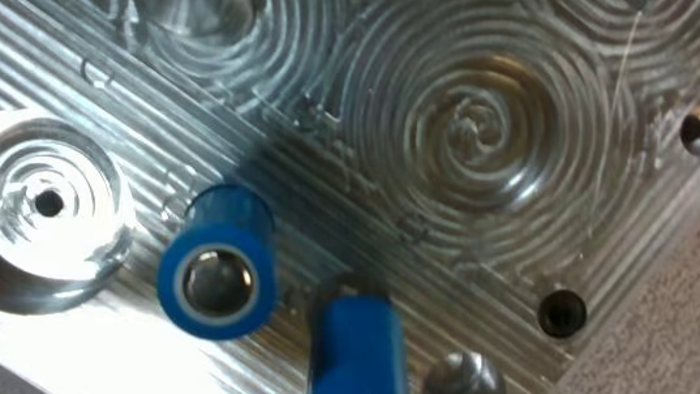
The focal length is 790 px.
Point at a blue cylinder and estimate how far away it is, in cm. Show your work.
Pixel: (217, 278)
Edges: (162, 262), (273, 262)
Apparent size = 273 − 162 = 111 px
True size ≈ 1.6 cm
Distance = focal length × true size / apparent size = 790 × 1.6 / 111 = 11.4 cm
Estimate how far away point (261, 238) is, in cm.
12.6
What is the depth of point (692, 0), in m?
0.16
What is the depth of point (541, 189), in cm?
16.7
